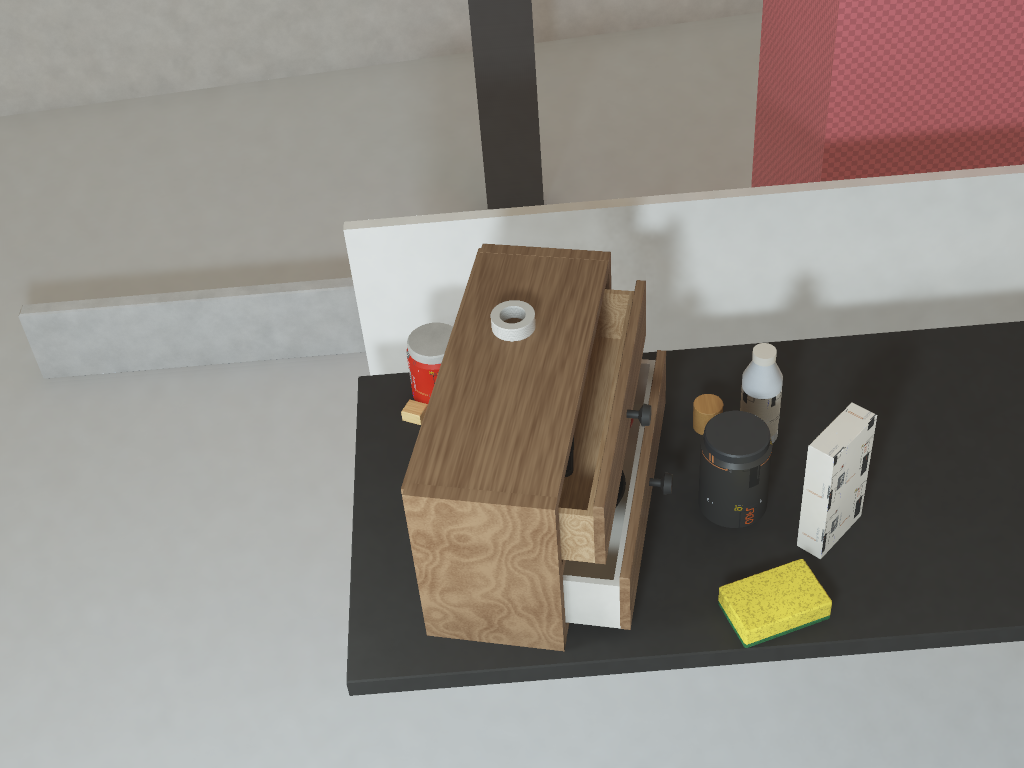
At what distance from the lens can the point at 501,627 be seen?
165.0 centimetres

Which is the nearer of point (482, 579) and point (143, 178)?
point (482, 579)

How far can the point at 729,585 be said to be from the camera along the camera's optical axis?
5.492ft

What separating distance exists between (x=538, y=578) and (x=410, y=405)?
455 mm

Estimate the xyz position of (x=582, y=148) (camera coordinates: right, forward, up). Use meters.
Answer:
(0.199, 3.984, 0.666)

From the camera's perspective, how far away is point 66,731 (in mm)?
2693

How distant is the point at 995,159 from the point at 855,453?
99.7 centimetres

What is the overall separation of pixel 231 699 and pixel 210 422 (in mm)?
779

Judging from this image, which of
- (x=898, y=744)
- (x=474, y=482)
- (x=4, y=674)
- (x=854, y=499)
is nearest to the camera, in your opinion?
(x=474, y=482)

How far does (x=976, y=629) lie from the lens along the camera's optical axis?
1.645 meters

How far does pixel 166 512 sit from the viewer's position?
308.4 cm

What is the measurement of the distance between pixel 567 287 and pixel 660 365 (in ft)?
0.589

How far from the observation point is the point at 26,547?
9.965 feet

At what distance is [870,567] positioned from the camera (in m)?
1.720

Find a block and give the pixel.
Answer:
[414, 412]

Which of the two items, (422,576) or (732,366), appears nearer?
(422,576)

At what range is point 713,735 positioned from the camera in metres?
2.596

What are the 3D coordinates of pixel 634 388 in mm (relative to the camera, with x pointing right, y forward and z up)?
(152, 1747, -6)
